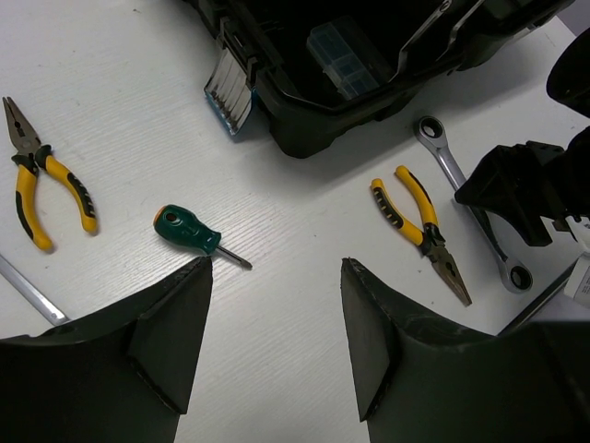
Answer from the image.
is the toolbox near column 330, row 66 on the left or right of the robot's hand in this shot? Return JSON.
=> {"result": "right"}
For the green-handled screwdriver near column 177, row 223 to come in line with the fixed gripper, does it have to move right? Return JSON.
=> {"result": true}
Toward which side of the image, left or right, must the wrench near column 429, row 129 move to be horizontally centred? Return JSON.
=> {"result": "left"}
To bring the green-handled screwdriver near column 177, row 223 over to the wrench near column 429, row 129, does the robot need to move it down or up in the image? Return JSON.
=> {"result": "up"}
which way does the green-handled screwdriver near column 177, row 223 move in the image to get to the toolbox near column 330, row 66, up or down? Return JSON.
=> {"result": "up"}
